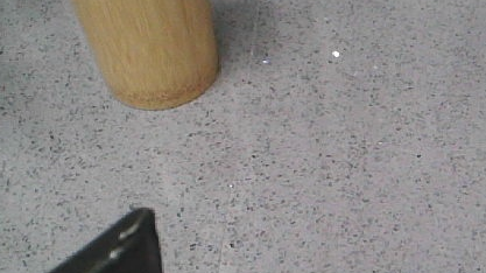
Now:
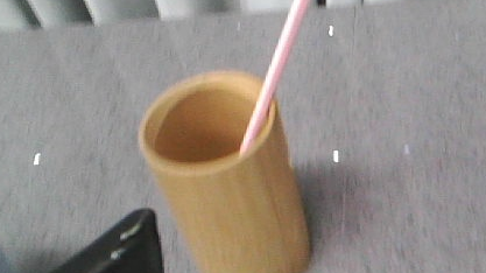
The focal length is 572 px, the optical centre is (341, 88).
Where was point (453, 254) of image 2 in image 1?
[354, 82]
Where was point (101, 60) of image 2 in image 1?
out of view
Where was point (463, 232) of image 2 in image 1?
[365, 65]
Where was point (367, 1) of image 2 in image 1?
out of view
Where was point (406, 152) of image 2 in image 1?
out of view
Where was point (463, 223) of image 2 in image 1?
[366, 57]
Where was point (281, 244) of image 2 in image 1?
[188, 50]
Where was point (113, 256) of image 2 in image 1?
on the gripper
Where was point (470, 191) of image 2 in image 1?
[377, 31]
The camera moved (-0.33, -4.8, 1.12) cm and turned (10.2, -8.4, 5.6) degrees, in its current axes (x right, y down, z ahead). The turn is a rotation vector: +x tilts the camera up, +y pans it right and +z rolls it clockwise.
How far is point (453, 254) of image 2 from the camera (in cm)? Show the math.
Match in image 1: (354, 82)
Lens distortion: small
Without the rotation = (354, 82) rotated by (-10.2, 8.4, -5.6) degrees = (444, 180)
Shift in y = 180 - 254 = -74 px
Pixels from centre = 180 - 88 = 92 px
Depth = (focal length * move down - pixels from centre * move ahead) / shift = (572 * (-4.8) - 92 * 1.12) / (-74) = (-2745.6 - 103.04) / (-74) = -2848.64 / (-74) = 38.5 cm
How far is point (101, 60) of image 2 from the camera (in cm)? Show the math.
Match in image 1: out of view, so can't triangulate
Depth ≈ 62.4 cm
